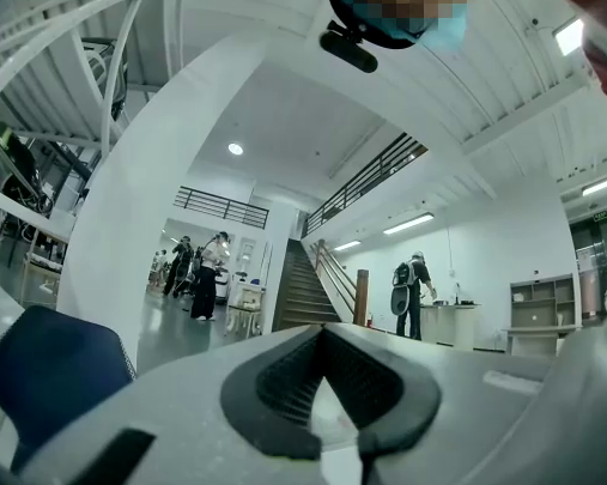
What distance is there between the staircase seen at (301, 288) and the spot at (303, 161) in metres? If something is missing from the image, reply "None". Close to 4.70 meters.
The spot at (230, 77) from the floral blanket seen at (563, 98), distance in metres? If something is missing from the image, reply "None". None
